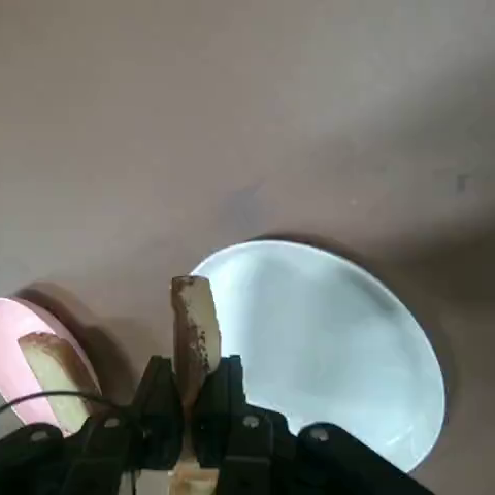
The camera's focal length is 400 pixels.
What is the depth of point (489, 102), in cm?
17.9
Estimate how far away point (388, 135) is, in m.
0.20
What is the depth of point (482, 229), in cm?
19.8
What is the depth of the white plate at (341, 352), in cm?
24.1
